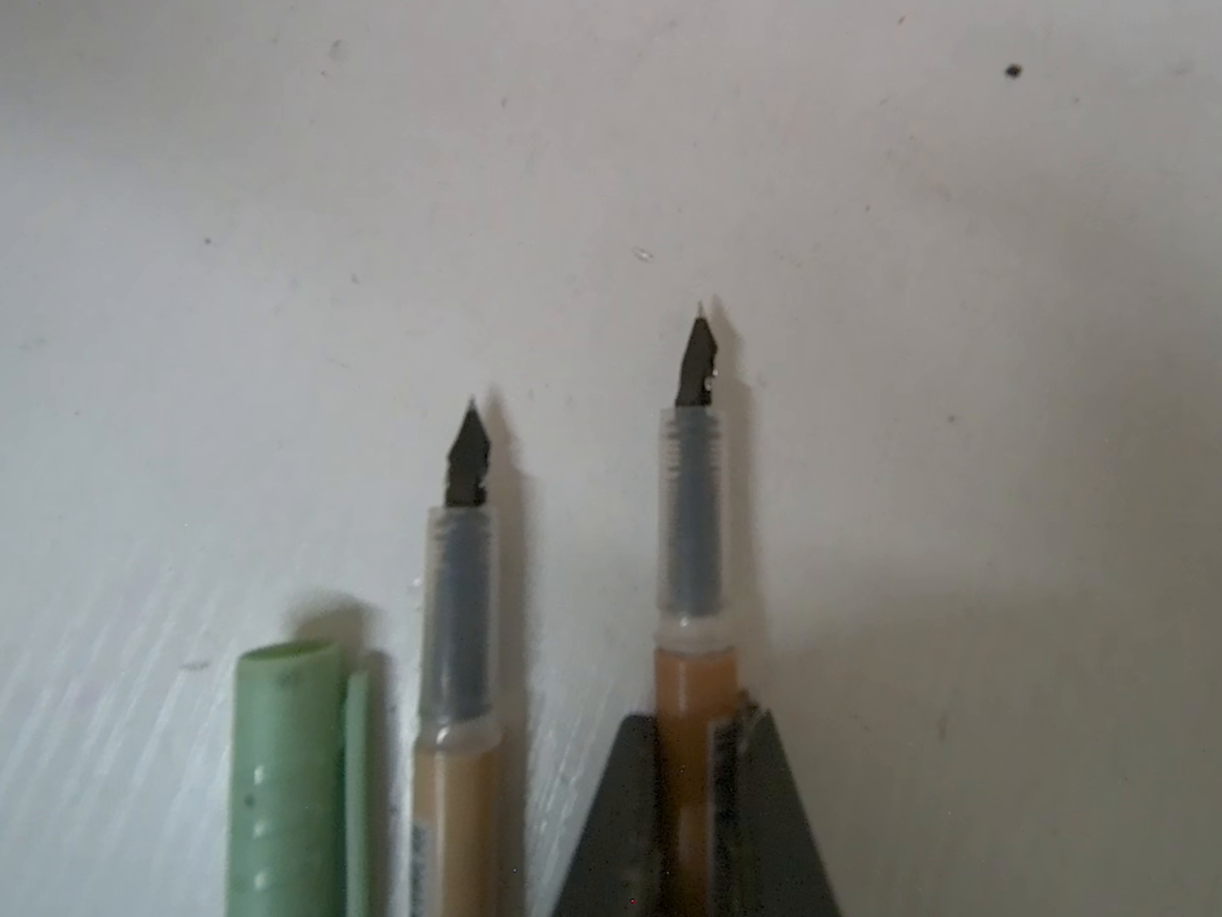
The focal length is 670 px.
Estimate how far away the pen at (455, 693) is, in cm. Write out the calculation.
Actual span ≈ 1.0 cm
Opposite edges: (421, 693), (494, 695)
Span in the image = √((494 − 421)² + (695 − 693)²) = 73 px
Distance from the camera = focal length × actual span ÷ span in the image = 670 × 1.0 ÷ 73 = 9.2 cm
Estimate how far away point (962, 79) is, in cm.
11.3
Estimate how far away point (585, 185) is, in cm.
11.1
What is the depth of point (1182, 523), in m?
0.101
